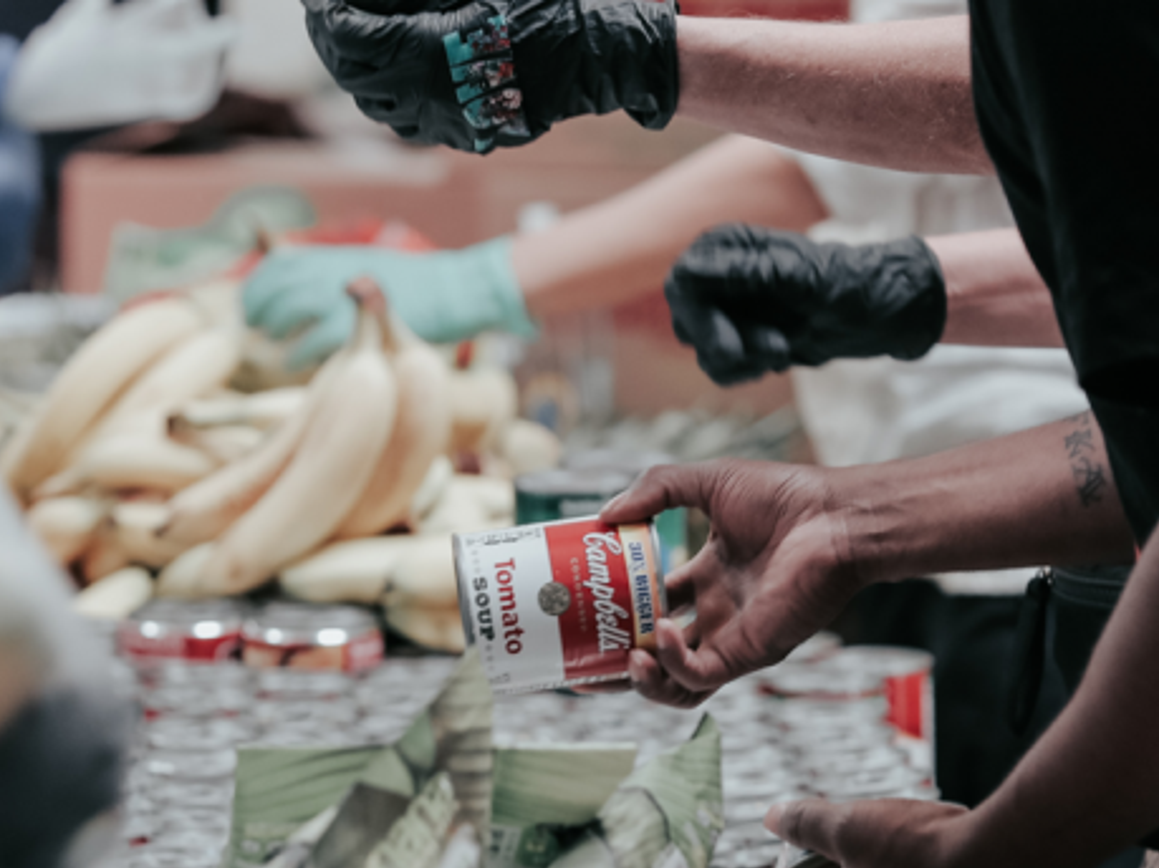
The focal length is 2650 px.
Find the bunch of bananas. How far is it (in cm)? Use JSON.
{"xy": [266, 468], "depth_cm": 186.0}
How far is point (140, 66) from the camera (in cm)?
108.9
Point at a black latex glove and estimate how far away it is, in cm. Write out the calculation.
Position in the image: (801, 301)
Edges: (667, 301), (945, 299)
Size in the image = sqrt((945 - 667)^2 + (301 - 299)^2) = 278 px
True size ≈ 15.3 cm
Distance = focal length * true size / size in the image = 2650 * 15.3 / 278 = 145.8 cm
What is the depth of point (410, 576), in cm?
177.0
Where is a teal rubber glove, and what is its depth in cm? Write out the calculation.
Position in the image: (405, 286)
Edges: (243, 299), (521, 291)
Size in the image = sqrt((521 - 243)^2 + (299 - 291)^2) = 278 px
True size ≈ 21.4 cm
Distance = focal length * true size / size in the image = 2650 * 21.4 / 278 = 204.0 cm
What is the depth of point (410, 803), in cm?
99.7
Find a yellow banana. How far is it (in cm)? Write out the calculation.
Position in the image: (316, 465)
Edges: (243, 591), (382, 296)
Size in the image = sqrt((382 - 243)^2 + (591 - 296)^2) = 326 px
True size ≈ 22.4 cm
Distance = focal length * true size / size in the image = 2650 * 22.4 / 326 = 182.1 cm
